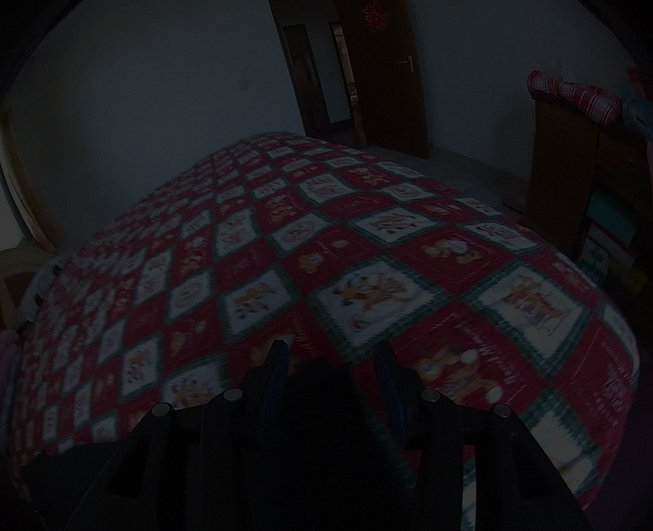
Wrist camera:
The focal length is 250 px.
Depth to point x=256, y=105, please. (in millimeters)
In this image, the depth of point x=256, y=105 is roughly 1802 mm.

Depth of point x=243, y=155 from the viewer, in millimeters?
Relative to the camera, point x=243, y=155 sits at a depth of 836 mm.

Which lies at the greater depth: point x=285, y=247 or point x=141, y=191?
For point x=285, y=247 versus point x=141, y=191, the deeper object is point x=141, y=191.

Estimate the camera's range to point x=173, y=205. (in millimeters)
The depth at point x=173, y=205 is 715 mm.

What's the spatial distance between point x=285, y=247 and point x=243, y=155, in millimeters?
From point x=285, y=247 to point x=243, y=155 it is 705 mm.

